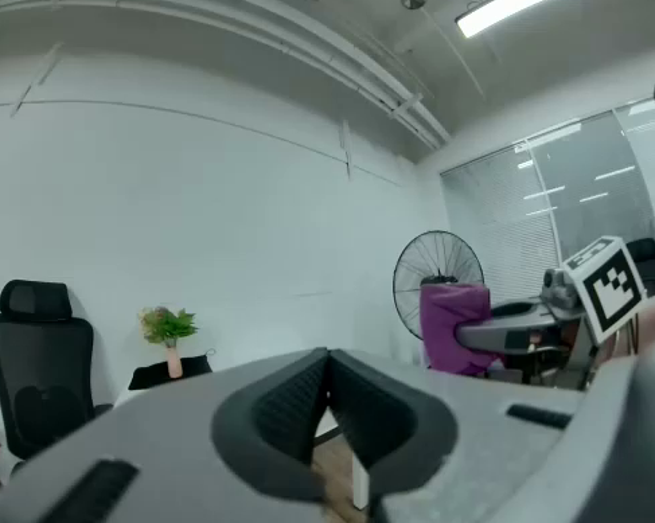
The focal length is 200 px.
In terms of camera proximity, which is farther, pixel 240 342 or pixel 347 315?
pixel 347 315

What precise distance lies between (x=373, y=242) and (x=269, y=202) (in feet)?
3.05

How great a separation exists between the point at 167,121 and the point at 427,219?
2.70 m

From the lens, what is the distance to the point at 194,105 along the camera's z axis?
3.074 feet

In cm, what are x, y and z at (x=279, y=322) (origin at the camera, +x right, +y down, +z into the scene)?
(-27.8, 35.0, 113.6)

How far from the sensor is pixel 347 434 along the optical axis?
0.290 feet

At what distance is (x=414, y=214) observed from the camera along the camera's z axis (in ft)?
7.27

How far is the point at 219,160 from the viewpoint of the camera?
1029 millimetres

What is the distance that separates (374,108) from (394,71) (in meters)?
0.52

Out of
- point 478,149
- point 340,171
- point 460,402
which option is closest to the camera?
point 460,402

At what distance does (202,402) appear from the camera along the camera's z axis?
5.5 centimetres

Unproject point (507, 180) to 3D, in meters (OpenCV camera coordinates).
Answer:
(1.966, -0.856, 1.661)

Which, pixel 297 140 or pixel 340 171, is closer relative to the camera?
pixel 297 140

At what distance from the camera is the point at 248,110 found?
1.16 meters

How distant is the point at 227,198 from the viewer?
104.5 centimetres

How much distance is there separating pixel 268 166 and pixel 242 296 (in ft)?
2.73

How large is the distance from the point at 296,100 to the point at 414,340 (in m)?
2.52

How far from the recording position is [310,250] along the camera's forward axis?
1321 millimetres

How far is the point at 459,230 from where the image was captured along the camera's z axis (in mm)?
2120

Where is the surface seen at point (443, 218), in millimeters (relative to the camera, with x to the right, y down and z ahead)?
(1410, -514, 2230)

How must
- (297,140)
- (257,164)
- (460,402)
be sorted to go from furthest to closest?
(297,140) → (257,164) → (460,402)

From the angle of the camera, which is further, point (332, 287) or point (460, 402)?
point (332, 287)

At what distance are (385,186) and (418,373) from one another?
2.12 metres
